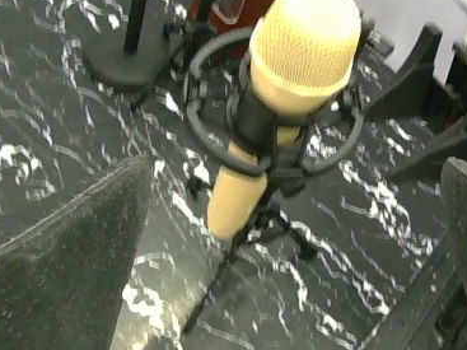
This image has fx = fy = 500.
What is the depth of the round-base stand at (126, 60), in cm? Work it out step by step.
True span: about 10.0 cm
Opposite edges: (83, 60), (167, 60)
Span in pixels = 167 - 83 = 84 px
Depth = focal length * true span / span in pixels = 500 * 10.0 / 84 = 59.5 cm
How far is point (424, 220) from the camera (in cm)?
65.3
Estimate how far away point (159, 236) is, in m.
0.50
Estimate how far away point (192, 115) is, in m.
0.25
